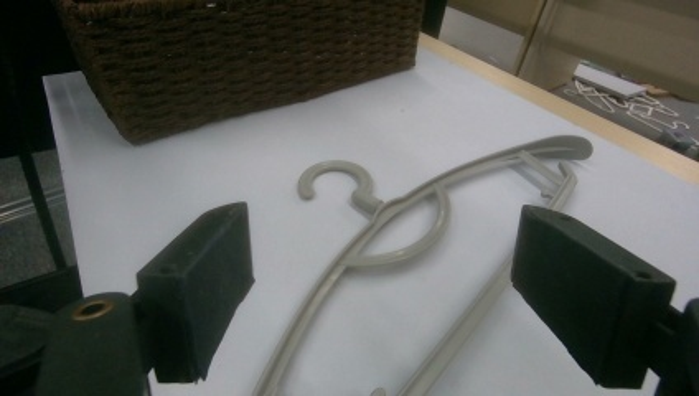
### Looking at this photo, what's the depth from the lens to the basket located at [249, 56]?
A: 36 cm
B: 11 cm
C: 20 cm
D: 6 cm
A

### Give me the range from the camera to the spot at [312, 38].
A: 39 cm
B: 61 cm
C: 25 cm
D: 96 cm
A

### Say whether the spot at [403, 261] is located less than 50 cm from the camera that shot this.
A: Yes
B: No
A

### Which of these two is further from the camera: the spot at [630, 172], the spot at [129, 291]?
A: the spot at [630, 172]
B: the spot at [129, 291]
A

